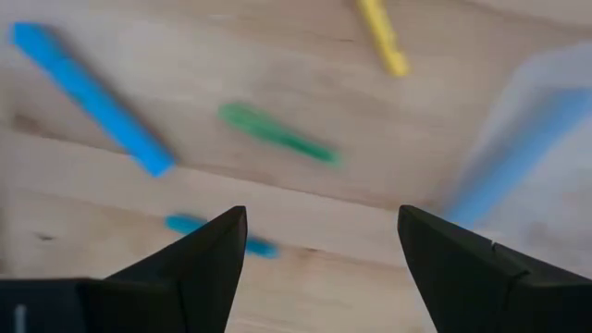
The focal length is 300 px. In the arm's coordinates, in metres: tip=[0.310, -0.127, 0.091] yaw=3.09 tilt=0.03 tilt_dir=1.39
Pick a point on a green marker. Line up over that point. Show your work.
Green marker: at (243, 117)
Spot straight below the gripper: (314, 141)
Offset right in the picture ≈ -0.048 m
Offset up in the picture ≈ 0.017 m
Picture right, in the arm's axes = (cos(yaw), sin(yaw)) = (cos(3.09), sin(3.09)) = (-0.999, 0.052)
Picture up, in the arm's axes = (-sin(yaw), cos(yaw)) = (-0.052, -0.999)
Move = offset right × picture right + offset up × picture up = -0.048 × (-0.999, 0.052) + 0.017 × (-0.052, -0.999) = (0.047, -0.019) m
New position = tip + move = (0.310, -0.127) + (0.047, -0.019) = (0.357, -0.146) m
Length of the move = √(0.047² + (-0.019)²) = 0.051 m
Lined up before the move (within 0.02 m)? 0.051 ≥ 0.02, so no
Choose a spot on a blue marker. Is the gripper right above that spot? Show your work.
Blue marker: at (33, 38)
Spot straight below the gripper: (314, 141)
Offset right in the picture ≈ -0.168 m
Offset up in the picture ≈ 0.065 m
Picture right, in the arm's axes = (cos(yaw), sin(yaw)) = (cos(3.09), sin(3.09)) = (-0.999, 0.052)
Picture up, in the arm's axes = (-sin(yaw), cos(yaw)) = (-0.052, -0.999)
Move = offset right × picture right + offset up × picture up = -0.168 × (-0.999, 0.052) + 0.065 × (-0.052, -0.999) = (0.164, -0.074) m
New position = tip + move = (0.310, -0.127) + (0.164, -0.074) = (0.474, -0.201) m
Length of the move = √(0.164² + (-0.074)²) = 0.180 m
Lined up (within 0.02 m)? 0.180 ≥ 0.02, so no
